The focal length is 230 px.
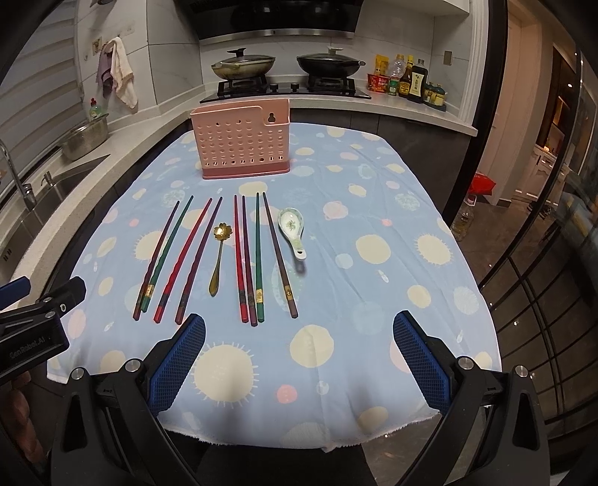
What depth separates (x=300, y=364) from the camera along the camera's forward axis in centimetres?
20.8

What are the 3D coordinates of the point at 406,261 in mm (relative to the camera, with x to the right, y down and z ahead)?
(148, 14, 300)

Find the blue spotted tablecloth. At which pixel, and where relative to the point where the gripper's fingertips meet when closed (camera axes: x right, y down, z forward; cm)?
[373, 292], offset (8.7, 1.3, 13.7)

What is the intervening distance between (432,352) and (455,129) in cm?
112.3

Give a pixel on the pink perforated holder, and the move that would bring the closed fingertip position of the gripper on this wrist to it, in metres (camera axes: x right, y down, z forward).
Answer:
(243, 144), offset (-0.106, -0.235, 0.259)

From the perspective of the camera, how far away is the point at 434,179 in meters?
0.994

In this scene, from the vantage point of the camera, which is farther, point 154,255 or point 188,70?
point 188,70

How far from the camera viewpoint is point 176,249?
305 mm

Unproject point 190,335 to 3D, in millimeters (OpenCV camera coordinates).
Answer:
(-51, 39, 94)

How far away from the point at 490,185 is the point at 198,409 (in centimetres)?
173.2

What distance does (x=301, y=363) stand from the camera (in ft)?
0.685

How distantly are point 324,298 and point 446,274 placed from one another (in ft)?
0.615

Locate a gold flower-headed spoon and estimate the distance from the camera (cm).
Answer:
(219, 257), 29.8 cm

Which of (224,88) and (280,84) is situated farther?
(280,84)

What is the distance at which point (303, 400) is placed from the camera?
0.601 ft

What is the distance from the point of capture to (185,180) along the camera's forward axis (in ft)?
1.419

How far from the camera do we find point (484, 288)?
1084 millimetres

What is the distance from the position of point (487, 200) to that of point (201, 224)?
256.6 centimetres

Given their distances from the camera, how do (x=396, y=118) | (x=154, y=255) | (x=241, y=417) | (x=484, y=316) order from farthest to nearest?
(x=396, y=118)
(x=154, y=255)
(x=484, y=316)
(x=241, y=417)

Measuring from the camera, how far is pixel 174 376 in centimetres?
7.4

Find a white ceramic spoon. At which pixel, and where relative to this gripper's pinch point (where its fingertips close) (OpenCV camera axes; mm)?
[293,232], offset (-10, -63, 199)
